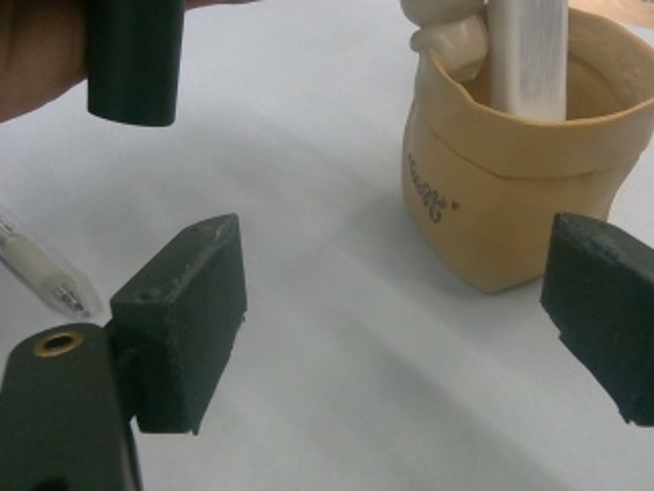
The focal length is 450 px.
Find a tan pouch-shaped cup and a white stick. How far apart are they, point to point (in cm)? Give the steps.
Tan pouch-shaped cup: at (499, 168), depth: about 12.3 cm
White stick: at (528, 23), depth: about 13.6 cm
Gap in the image plane: about 4.9 cm
Depth gap = 13.6 - 12.3 = 1.3 cm
Distance = sqrt(gap in the image plane^2 + depth gap^2) = sqrt(4.9^2 + 1.3^2) = 5.1 cm
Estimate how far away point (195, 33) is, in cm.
33.0
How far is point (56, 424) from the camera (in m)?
0.054
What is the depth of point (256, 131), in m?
0.244
